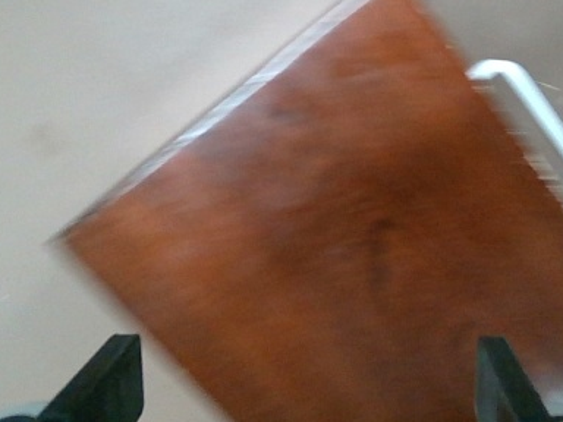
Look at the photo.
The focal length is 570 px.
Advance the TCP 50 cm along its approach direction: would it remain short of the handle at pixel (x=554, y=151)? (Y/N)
N
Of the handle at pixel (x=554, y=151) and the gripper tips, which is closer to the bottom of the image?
The gripper tips are nearer the bottom of the image than the handle at pixel (x=554, y=151).
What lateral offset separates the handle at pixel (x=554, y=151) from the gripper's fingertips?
For the handle at pixel (x=554, y=151): 0.163 m to the right.
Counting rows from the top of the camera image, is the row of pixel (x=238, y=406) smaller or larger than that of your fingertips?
The row number is larger for pixel (x=238, y=406).
